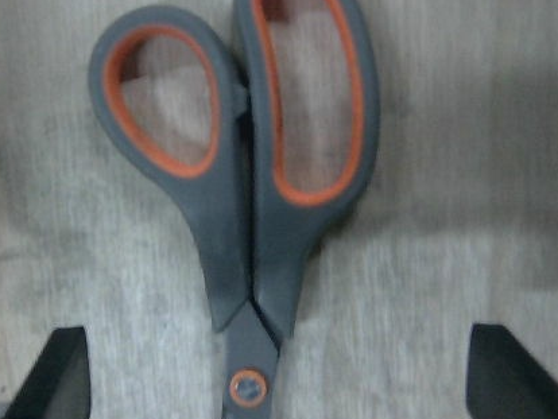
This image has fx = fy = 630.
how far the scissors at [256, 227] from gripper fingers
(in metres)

roughly 0.029 metres

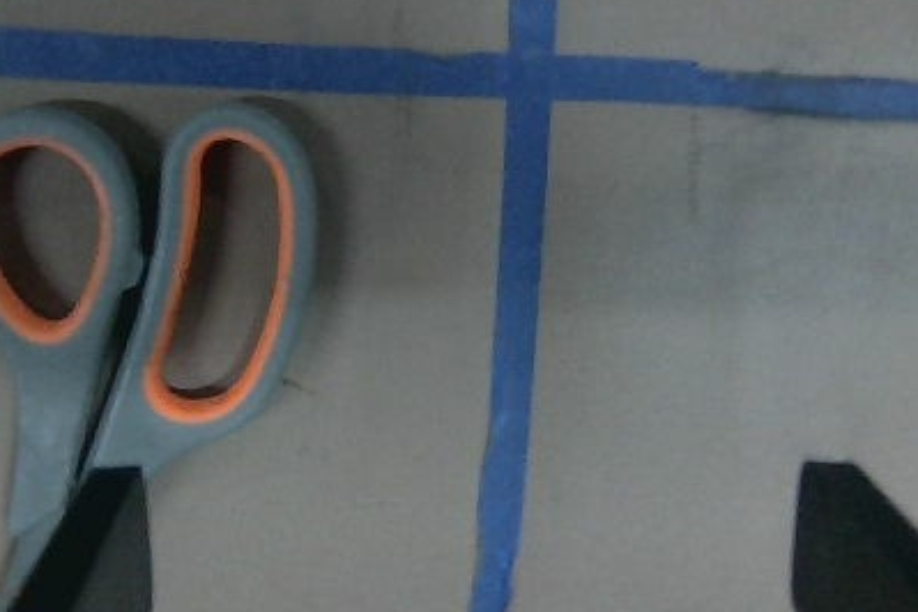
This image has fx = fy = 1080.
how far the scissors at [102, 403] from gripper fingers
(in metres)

roughly 0.102 metres

